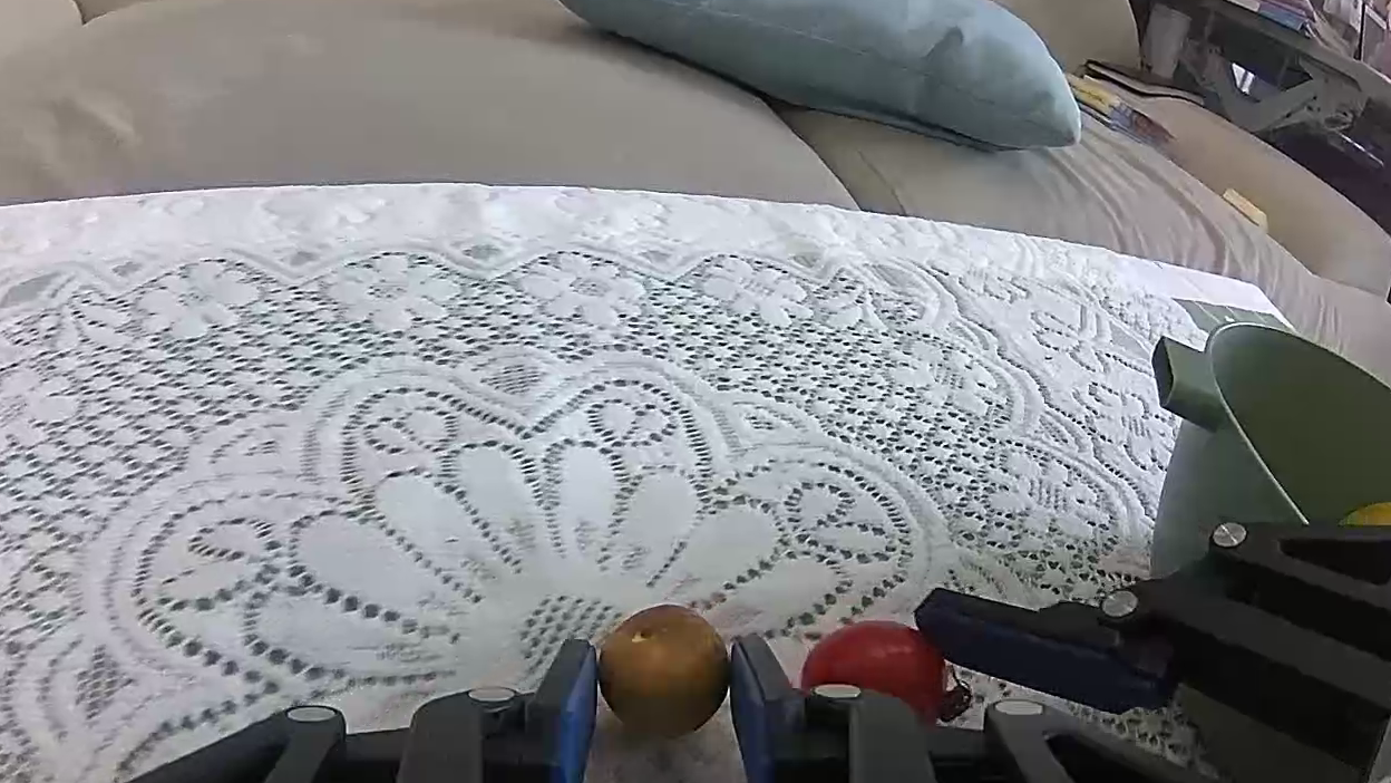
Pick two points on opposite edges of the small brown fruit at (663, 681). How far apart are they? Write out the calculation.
Physical span ≈ 2.4 cm
Opposite edges: (663, 606), (663, 737)
Apparent span = 737 − 606 = 131 px
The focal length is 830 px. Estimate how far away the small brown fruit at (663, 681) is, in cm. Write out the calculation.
Distance = focal length × physical span ÷ apparent span = 830 × 2.4 ÷ 131 = 15.2 cm
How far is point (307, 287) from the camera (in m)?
0.29
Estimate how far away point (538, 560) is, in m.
0.21
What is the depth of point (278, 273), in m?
0.29
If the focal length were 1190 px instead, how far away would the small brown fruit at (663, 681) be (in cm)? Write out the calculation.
Distance = focal length × physical span ÷ apparent span = 1190 × 2.4 ÷ 131 = 21.8 cm
